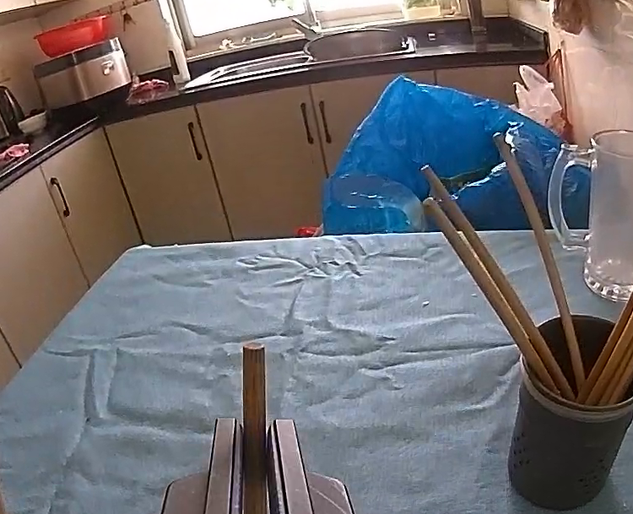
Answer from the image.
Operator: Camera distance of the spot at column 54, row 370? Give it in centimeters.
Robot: 48.5
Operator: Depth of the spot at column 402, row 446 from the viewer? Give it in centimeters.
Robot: 35.2
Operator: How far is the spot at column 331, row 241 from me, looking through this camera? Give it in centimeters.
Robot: 63.0
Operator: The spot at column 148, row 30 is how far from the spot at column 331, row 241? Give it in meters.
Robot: 1.770
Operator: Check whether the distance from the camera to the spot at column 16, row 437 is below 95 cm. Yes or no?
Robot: yes
